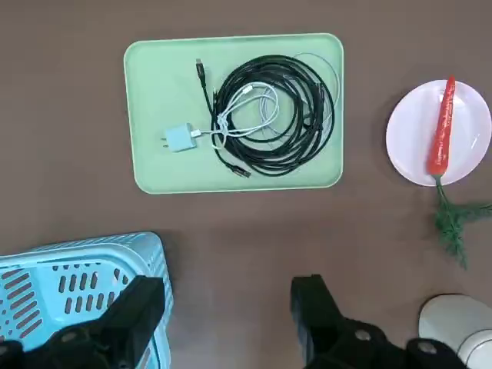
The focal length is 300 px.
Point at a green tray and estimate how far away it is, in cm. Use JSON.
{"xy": [154, 77], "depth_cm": 52.2}
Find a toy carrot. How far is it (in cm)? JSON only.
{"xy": [442, 127], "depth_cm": 51.1}
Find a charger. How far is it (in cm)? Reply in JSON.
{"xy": [181, 138], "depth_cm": 52.8}
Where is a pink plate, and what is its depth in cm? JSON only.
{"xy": [407, 147], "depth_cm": 53.2}
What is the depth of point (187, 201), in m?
0.556
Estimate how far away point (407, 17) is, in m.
0.503
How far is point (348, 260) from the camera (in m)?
0.574
